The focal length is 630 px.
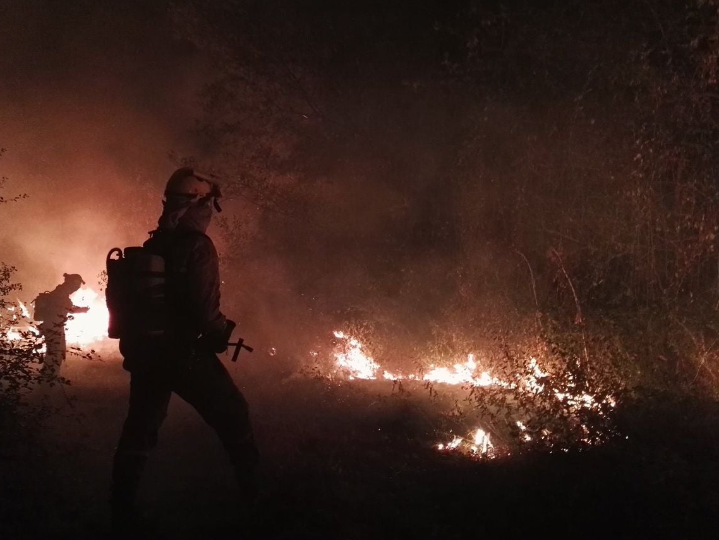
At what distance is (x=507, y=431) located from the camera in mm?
5912

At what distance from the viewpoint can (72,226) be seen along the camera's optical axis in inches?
660

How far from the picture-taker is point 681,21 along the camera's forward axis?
250 inches

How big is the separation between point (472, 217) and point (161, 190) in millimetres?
6881

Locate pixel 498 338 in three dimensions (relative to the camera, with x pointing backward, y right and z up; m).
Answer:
(-7.41, 1.62, -0.80)

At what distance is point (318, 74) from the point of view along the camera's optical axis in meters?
9.63

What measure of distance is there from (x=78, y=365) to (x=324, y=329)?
14.4 feet

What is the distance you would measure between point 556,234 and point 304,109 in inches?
182

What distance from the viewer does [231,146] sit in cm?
1084

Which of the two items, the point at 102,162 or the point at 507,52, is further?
the point at 102,162

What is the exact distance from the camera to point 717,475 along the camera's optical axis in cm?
472

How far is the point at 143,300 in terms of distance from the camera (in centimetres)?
399

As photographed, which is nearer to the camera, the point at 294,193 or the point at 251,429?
the point at 251,429

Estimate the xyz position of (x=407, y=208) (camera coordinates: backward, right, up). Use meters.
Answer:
(-9.12, 0.69, 0.87)

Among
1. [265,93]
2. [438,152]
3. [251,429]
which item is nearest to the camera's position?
[251,429]

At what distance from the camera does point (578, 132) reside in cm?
696

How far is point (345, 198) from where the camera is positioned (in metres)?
9.77

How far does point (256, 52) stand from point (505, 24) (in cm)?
422

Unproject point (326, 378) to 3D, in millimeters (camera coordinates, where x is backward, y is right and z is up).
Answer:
(-9450, -488, -1624)

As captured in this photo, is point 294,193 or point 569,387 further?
point 294,193

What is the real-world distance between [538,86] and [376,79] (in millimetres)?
2775

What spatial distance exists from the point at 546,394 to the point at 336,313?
4846mm

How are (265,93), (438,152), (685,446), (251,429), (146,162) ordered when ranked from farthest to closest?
(146,162) → (265,93) → (438,152) → (685,446) → (251,429)
